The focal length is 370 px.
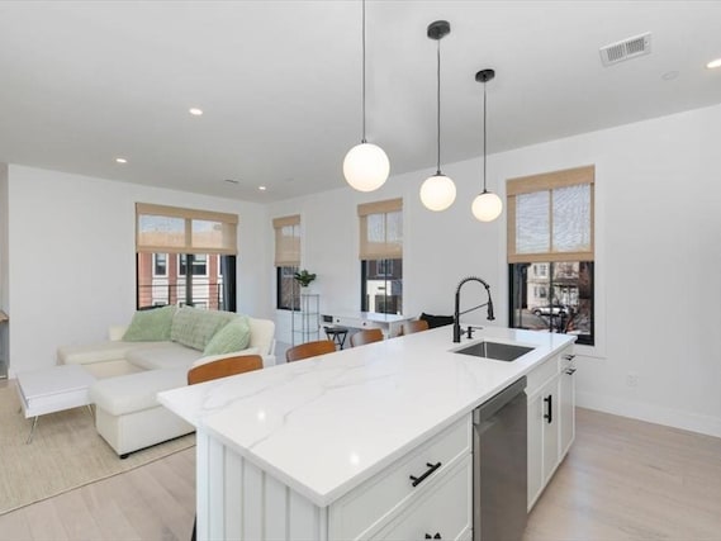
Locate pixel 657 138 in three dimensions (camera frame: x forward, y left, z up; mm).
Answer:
(3340, -2662, 1185)

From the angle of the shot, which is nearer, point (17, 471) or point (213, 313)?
point (17, 471)

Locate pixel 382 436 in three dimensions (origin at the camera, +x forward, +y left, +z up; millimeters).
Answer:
(1068, -62, -482)

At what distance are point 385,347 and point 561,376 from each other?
3.86 feet

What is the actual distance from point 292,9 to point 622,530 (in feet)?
10.7

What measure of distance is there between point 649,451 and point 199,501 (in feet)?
10.5

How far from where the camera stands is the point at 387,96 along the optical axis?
2881mm

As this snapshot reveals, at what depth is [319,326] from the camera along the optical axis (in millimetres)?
5791

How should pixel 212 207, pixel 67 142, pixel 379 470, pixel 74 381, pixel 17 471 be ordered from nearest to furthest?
1. pixel 379 470
2. pixel 17 471
3. pixel 74 381
4. pixel 67 142
5. pixel 212 207

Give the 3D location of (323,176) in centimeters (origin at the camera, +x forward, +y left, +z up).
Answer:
(528, 53, 135)

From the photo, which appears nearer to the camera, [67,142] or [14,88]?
[14,88]

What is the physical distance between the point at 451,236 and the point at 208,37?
3.35 m

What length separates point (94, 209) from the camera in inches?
207

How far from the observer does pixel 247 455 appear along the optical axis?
3.26 feet

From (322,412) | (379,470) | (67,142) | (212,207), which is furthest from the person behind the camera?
(212,207)

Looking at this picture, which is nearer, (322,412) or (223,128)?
(322,412)

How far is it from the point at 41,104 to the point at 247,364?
2889 mm

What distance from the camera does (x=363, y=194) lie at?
18.6ft

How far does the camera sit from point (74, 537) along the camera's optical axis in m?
1.88

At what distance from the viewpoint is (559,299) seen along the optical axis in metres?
3.95

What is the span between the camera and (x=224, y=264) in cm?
699

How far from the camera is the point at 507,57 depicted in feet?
7.77

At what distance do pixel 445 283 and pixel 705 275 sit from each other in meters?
2.39
